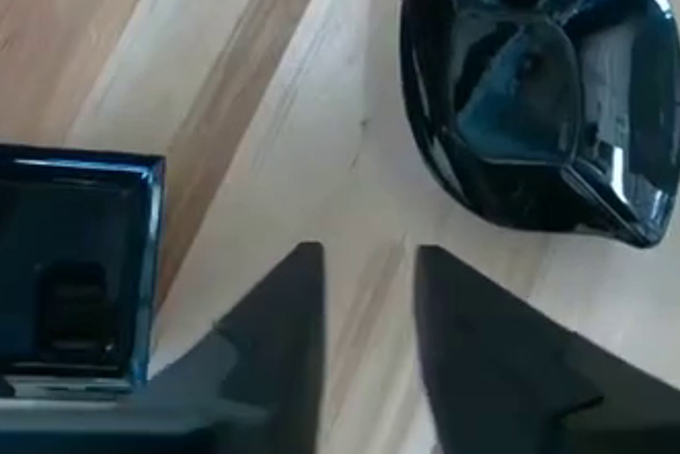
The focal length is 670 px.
If the wrist turned the camera toward the wavy plate at pixel <549, 66>, would it be turning right or left?
a) right
b) left
-> a
Ignoring the half of the frame that the part of the square plate at pixel <27, 272> is in, which half remains to look at, left or right?
a) right
b) left
-> a
Was the camera aimed too far left to have the square plate at pixel <27, 272> centred?
a) yes
b) no
-> b
